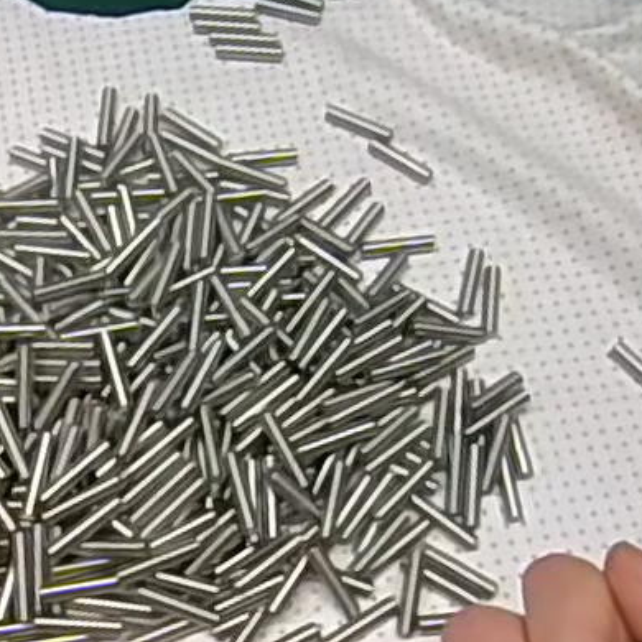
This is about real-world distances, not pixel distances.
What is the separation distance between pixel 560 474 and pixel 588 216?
0.266 feet

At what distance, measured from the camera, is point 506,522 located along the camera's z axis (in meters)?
0.296

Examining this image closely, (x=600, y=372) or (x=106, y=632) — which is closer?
(x=106, y=632)

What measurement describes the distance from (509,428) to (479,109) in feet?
0.379

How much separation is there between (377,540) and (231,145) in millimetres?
136

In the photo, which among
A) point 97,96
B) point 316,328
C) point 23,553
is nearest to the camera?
point 23,553

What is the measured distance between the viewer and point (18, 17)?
354mm

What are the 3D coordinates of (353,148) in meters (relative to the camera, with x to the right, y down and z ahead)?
(0.010, -0.056, 0.342)

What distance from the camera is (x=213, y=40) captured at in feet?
1.165

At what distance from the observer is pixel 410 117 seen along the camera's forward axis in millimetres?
343

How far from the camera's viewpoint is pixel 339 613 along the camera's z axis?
0.281 meters

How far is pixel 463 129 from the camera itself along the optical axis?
1.110 ft

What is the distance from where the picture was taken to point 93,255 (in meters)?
0.305

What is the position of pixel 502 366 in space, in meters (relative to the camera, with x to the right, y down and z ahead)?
(0.053, 0.013, 0.315)

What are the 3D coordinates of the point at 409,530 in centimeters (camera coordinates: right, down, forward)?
(2.4, 5.8, 29.0)

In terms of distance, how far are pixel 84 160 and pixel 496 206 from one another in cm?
13.2

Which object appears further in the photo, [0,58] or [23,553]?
[0,58]

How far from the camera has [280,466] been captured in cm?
28.5

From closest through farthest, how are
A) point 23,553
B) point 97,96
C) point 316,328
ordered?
1. point 23,553
2. point 316,328
3. point 97,96

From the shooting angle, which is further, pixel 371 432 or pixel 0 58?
pixel 0 58

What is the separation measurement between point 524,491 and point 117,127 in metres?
0.170

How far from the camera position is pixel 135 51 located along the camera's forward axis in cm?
35.0

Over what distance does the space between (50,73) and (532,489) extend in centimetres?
20.5
